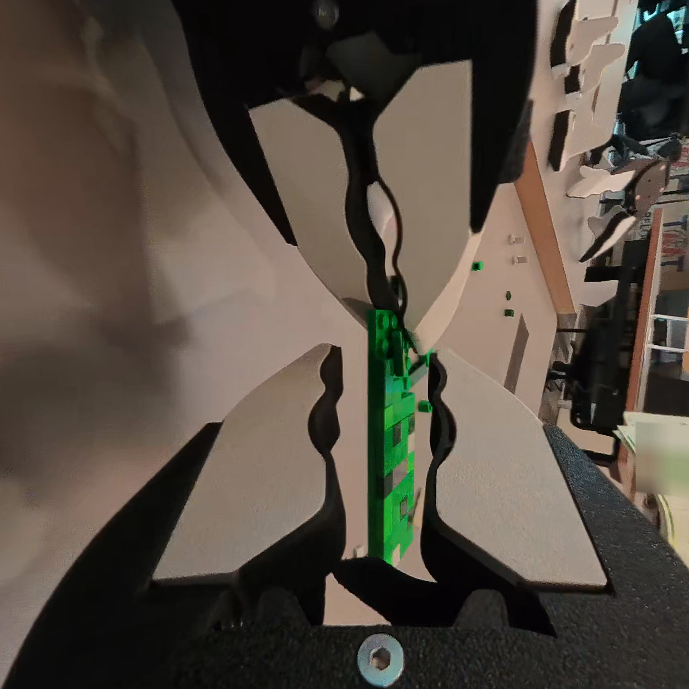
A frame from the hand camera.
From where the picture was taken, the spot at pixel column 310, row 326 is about 23.3 cm away.
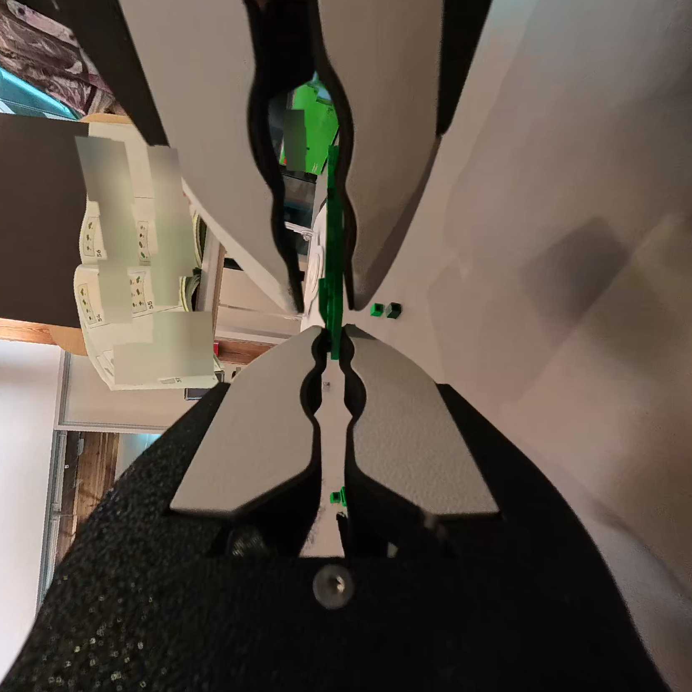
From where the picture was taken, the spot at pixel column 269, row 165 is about 9.1 cm away.
